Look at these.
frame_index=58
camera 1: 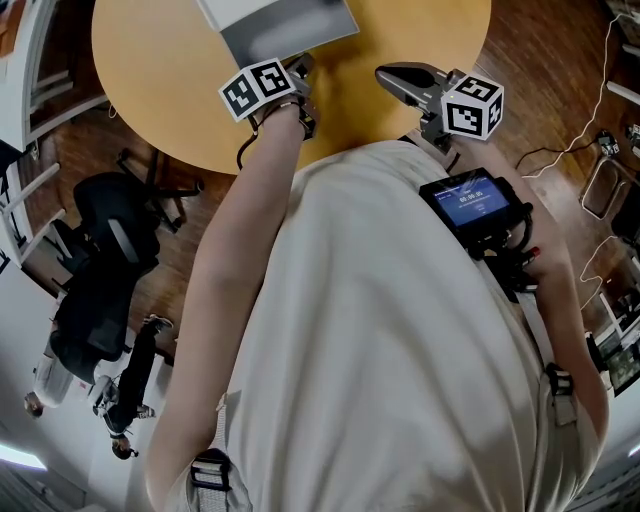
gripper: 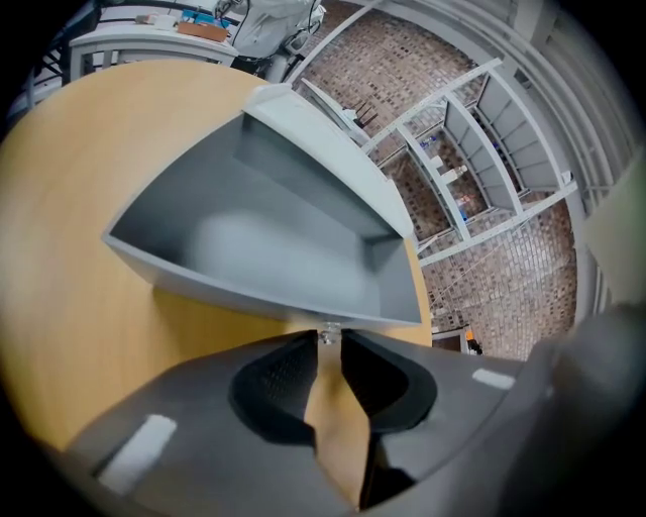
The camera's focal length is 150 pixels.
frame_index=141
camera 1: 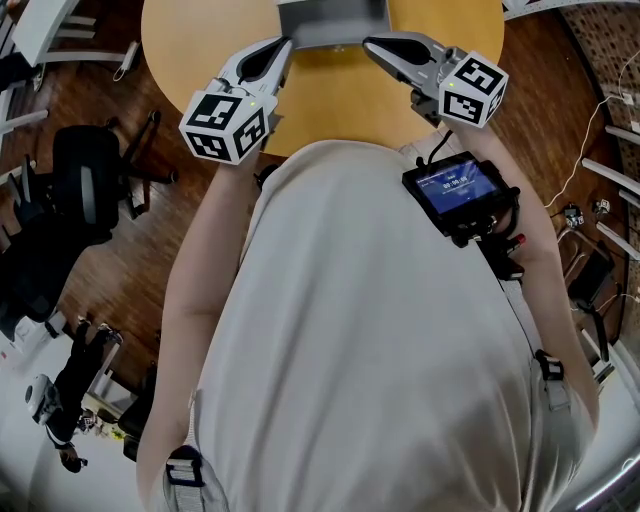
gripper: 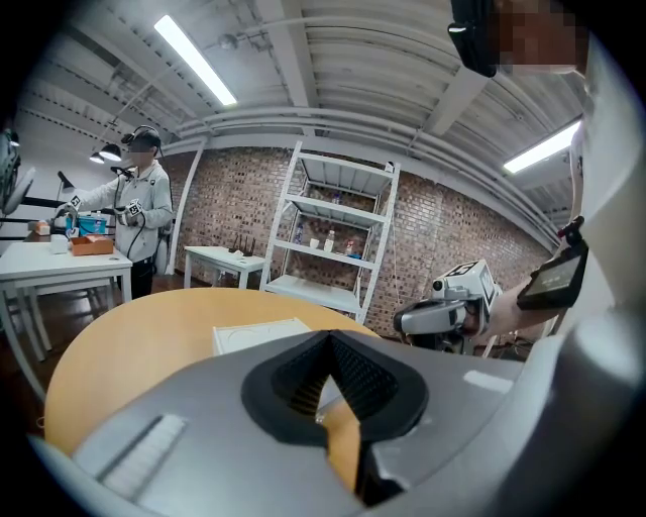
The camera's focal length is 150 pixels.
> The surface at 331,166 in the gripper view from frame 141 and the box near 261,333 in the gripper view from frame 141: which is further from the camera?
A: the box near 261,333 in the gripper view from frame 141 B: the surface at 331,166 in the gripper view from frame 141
B
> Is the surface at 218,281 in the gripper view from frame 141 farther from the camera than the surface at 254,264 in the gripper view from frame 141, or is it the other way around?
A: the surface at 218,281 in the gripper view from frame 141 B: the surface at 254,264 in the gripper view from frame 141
A
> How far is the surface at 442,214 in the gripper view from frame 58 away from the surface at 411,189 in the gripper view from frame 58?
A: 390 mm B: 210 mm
A
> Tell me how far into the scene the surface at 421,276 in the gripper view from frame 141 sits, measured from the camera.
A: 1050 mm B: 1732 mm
B
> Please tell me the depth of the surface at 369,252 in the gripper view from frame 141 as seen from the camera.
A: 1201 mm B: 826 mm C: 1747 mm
C
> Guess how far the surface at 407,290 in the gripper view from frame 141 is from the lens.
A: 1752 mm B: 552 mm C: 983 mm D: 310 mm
A
